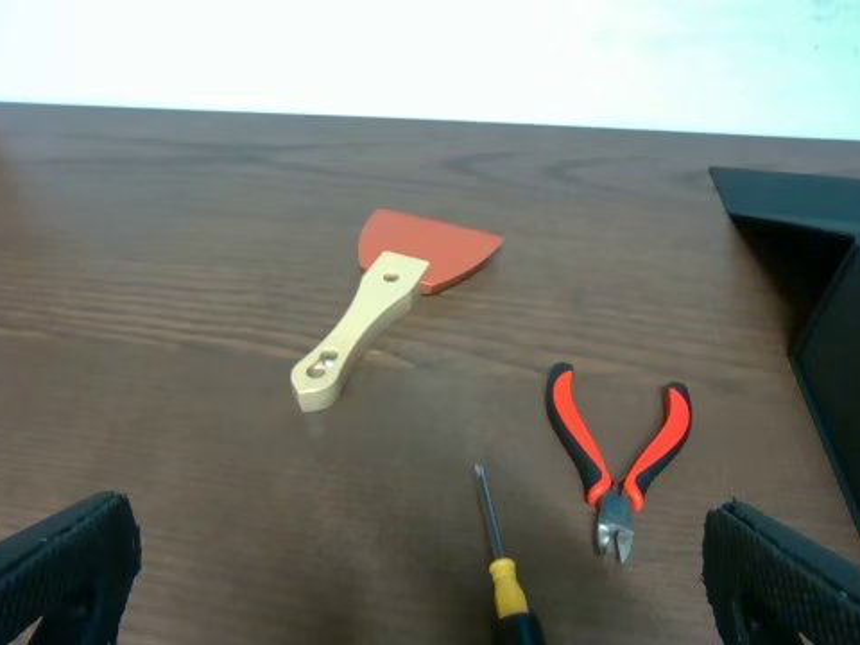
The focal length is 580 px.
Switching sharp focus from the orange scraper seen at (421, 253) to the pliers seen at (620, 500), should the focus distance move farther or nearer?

Nearer

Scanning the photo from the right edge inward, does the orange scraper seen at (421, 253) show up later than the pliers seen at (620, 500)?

Yes

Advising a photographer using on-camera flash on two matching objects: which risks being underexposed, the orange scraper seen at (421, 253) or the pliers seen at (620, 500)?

The orange scraper

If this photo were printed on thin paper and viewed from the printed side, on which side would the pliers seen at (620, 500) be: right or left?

Right

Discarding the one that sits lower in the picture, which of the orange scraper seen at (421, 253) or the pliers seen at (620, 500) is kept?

The orange scraper

